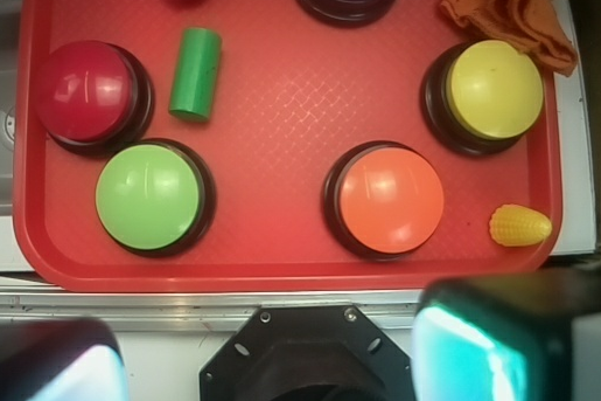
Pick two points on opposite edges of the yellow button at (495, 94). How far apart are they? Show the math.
Physical size ≈ 7.5 cm
Edge pixels: (495, 41), (495, 138)
Size in the image = 138 − 41 = 97 px
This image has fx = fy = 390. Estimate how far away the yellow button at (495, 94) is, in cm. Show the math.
Distance from the camera = focal length × physical size ÷ size in the image = 390 × 7.5 ÷ 97 = 30.2 cm
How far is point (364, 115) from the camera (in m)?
0.32
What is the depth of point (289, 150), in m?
0.32
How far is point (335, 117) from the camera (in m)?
0.32
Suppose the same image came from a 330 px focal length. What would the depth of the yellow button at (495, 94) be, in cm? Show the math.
Distance from the camera = focal length × physical size ÷ size in the image = 330 × 7.5 ÷ 97 = 25.5 cm
